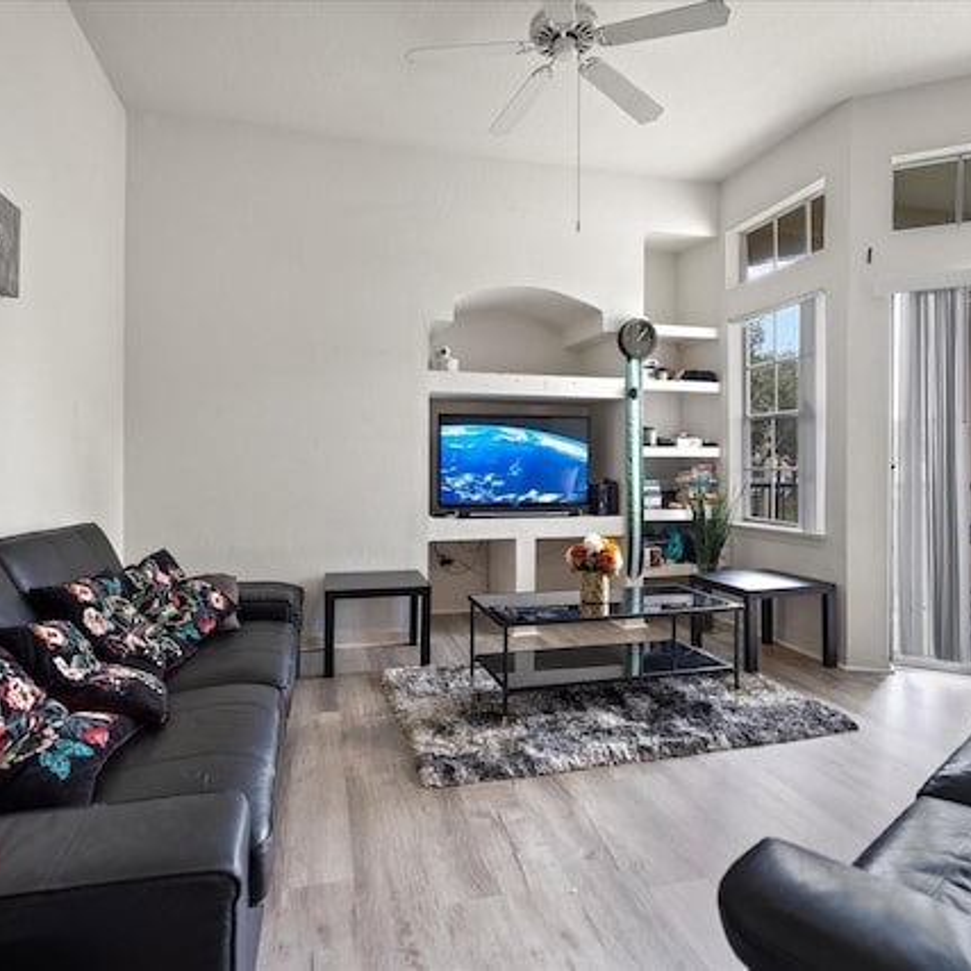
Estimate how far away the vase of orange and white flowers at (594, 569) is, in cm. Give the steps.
Opposite edges: (594, 532), (594, 606)
Real span ~ 36.6 cm
Span in the image = 606 - 532 = 74 px
Focal length ~ 710 px
Distance from the camera = focal length * real span / span in the image = 710 * 36.6 / 74 = 351.2 cm
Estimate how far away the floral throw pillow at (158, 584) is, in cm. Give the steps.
Opposite edges: (129, 596), (182, 568)
Real span ~ 23.8 cm
Span in the image = sqrt((182 - 129)**2 + (596 - 568)**2) = 60 px
Distance from the camera = focal length * real span / span in the image = 710 * 23.8 / 60 = 281.6 cm
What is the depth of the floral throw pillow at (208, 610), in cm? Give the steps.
Opposite edges: (155, 618), (238, 618)
Real span ~ 33.1 cm
Span in the image = 238 - 155 = 83 px
Distance from the camera = focal length * real span / span in the image = 710 * 33.1 / 83 = 283.1 cm
